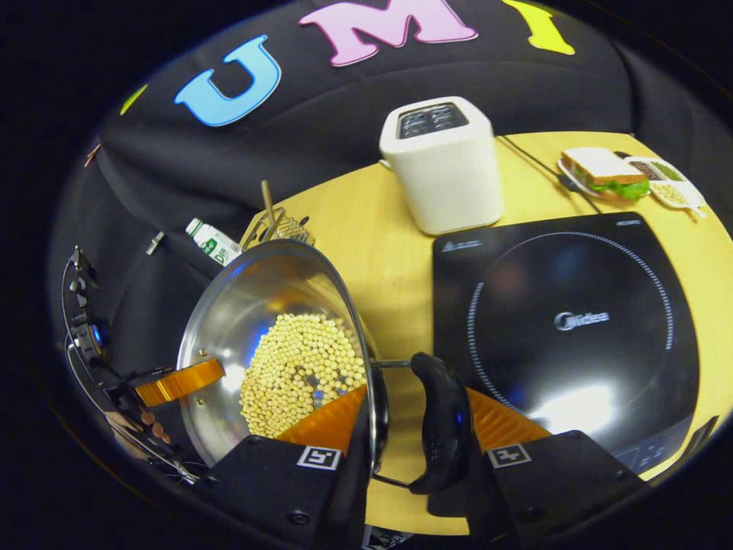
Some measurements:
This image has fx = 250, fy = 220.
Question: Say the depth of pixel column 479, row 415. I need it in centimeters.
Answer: 8.3

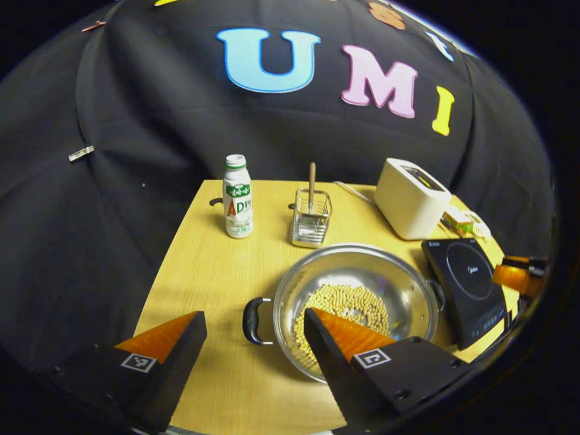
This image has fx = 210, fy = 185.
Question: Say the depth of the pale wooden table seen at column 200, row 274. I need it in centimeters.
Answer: 33.1

